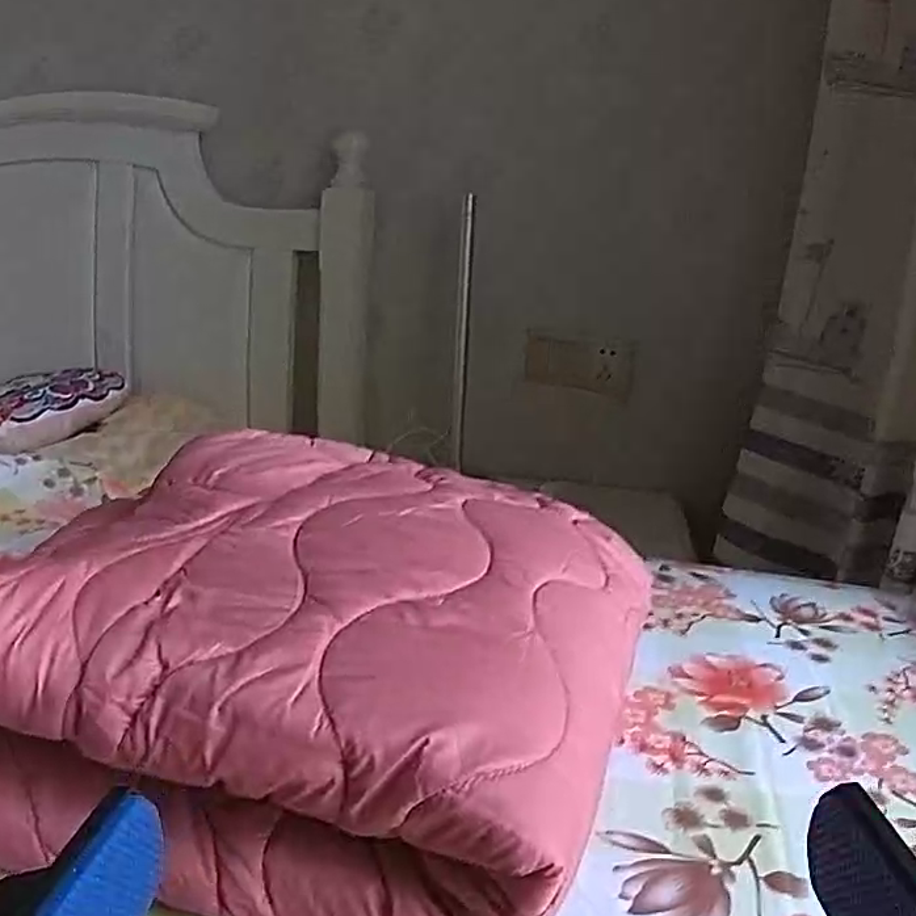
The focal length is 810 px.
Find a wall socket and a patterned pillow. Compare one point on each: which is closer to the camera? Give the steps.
Wall socket: pixel (563, 361), depth ≈ 130.0 cm
Patterned pillow: pixel (38, 408), depth ≈ 108.5 cm
Compare the depths: 108.5 < 130.0
Closer: patterned pillow
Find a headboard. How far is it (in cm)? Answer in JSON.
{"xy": [46, 231], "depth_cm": 129.8}
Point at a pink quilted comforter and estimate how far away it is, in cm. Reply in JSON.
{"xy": [352, 663], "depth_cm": 26.2}
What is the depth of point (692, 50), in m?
1.068
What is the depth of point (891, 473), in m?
0.780
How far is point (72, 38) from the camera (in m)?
1.183
